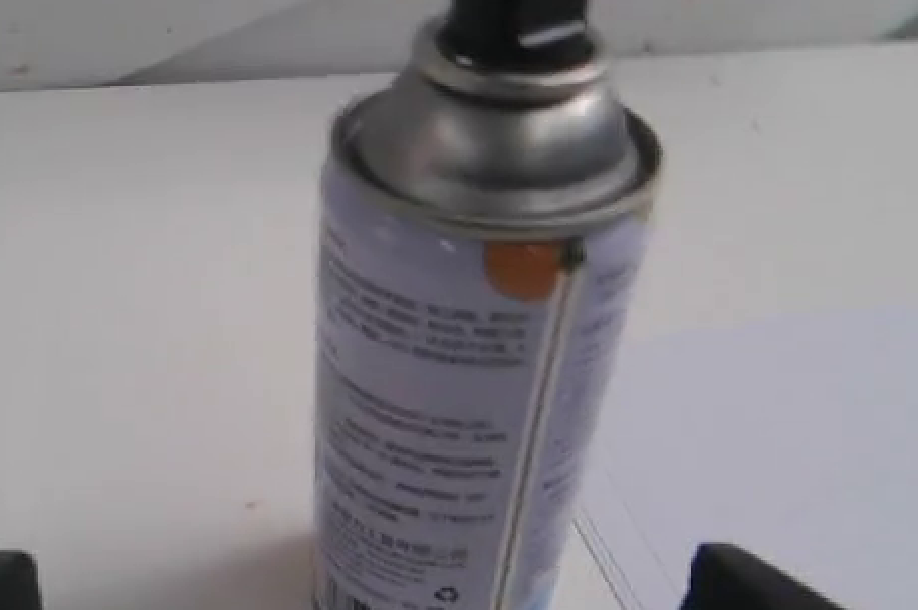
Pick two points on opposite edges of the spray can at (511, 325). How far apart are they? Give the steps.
True size ≈ 5.4 cm
Opposite edges: (320, 285), (615, 347)
Apparent size = √((615 - 320)² + (347 - 285)²) = 301 px
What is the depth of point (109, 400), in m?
0.314
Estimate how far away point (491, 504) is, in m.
0.188
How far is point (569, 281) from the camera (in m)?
0.157
